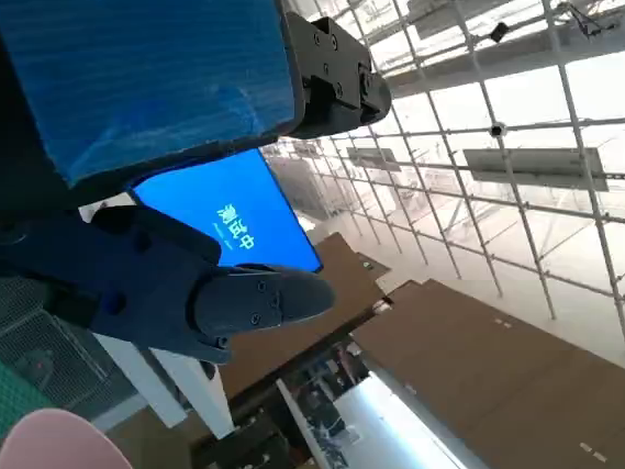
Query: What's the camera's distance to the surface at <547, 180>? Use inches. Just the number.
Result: 124.9
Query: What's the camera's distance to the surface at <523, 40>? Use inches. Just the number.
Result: 105.9
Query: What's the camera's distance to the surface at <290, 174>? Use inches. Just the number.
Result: 226.9
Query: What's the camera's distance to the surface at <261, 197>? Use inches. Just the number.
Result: 50.1
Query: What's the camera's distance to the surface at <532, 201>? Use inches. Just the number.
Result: 135.0
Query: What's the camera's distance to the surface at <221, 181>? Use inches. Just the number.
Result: 48.5
